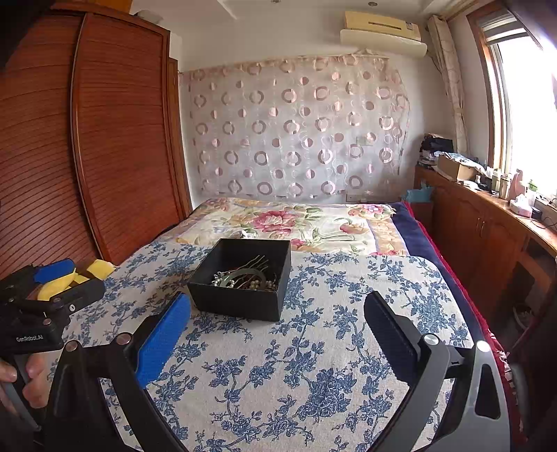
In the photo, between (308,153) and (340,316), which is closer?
(340,316)

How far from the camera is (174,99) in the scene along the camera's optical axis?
174.7 cm

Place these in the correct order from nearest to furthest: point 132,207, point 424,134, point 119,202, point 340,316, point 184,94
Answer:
point 340,316
point 119,202
point 132,207
point 424,134
point 184,94

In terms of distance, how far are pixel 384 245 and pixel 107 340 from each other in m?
1.06

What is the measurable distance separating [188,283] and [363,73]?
2222mm

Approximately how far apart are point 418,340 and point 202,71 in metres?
2.58

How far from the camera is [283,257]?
13.85 inches

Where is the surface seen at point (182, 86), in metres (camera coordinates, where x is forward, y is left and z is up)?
(1.795, 1.060, 1.649)

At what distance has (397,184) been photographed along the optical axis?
1903 mm

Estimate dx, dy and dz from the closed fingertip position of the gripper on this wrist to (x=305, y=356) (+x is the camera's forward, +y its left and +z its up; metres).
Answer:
(0.091, -0.031, -0.106)

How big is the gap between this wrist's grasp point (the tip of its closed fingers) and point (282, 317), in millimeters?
170

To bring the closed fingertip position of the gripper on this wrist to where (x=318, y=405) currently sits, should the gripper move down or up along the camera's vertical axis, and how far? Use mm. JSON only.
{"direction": "down", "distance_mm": 136}

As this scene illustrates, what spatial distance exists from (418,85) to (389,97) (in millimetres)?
412

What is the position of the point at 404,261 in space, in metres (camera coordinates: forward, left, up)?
(0.362, -0.246, -0.052)

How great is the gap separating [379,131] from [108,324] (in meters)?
2.25

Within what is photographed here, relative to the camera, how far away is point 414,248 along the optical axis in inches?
35.04

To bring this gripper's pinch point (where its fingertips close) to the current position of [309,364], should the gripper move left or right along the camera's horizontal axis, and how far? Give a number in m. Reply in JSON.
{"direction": "right", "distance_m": 0.035}

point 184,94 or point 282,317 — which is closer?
point 282,317

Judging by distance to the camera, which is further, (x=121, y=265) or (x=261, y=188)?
(x=261, y=188)

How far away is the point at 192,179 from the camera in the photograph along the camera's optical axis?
7.518 feet

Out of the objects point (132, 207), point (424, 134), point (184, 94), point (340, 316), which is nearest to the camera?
point (340, 316)

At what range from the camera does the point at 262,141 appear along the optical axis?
1.99 metres

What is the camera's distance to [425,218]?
1529 mm

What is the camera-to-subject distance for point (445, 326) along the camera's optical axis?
0.697 ft

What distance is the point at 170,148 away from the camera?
1202 mm

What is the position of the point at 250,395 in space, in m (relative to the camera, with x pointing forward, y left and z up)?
(0.177, 0.029, -0.170)

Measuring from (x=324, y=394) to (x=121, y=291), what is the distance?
39.1cm
